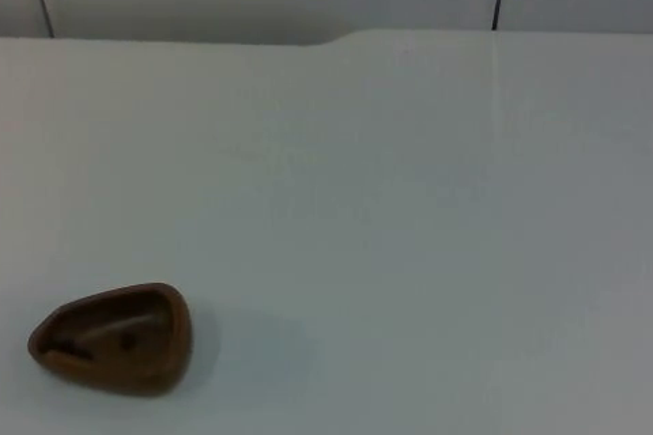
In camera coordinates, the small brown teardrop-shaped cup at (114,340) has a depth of 49.9 cm.
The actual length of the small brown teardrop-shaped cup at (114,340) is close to 9.7 cm.
